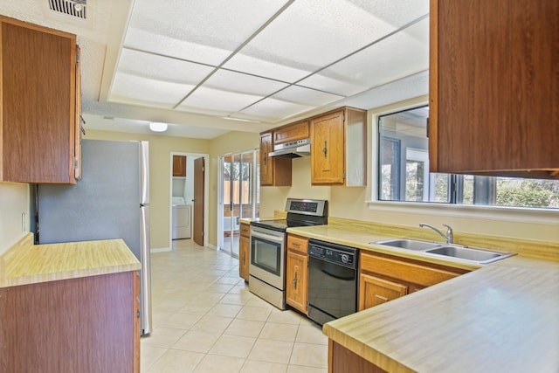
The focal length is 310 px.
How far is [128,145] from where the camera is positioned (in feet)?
8.62

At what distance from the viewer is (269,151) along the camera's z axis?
13.4ft

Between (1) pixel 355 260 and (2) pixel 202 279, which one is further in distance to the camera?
(2) pixel 202 279

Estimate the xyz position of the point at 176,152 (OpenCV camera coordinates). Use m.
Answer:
(-2.10, -0.70, 6.26)

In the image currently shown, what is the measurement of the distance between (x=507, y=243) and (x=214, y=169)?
523cm

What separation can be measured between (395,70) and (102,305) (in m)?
2.42

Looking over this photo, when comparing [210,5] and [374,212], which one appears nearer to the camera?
[210,5]

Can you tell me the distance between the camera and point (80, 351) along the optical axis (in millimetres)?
1593

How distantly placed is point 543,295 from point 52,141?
2447 mm

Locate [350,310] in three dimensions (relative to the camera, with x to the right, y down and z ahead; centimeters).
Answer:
(58, 101, 249)

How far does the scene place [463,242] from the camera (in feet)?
7.71

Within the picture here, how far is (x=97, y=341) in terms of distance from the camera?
1637 millimetres

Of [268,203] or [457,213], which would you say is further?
[268,203]

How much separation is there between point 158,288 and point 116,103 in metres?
2.31

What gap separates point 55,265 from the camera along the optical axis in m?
1.63

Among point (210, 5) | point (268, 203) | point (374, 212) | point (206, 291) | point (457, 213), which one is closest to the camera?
point (210, 5)

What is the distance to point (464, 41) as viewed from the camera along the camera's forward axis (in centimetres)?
59

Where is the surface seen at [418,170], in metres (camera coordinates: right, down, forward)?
(1.31, -0.15, 2.88)

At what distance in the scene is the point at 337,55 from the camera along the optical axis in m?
2.02

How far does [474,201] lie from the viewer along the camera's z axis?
2.37 metres

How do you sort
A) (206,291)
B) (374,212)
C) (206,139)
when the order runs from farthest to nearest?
(206,139) > (206,291) > (374,212)

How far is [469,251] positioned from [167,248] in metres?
5.39

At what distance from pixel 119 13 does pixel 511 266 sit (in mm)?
2487
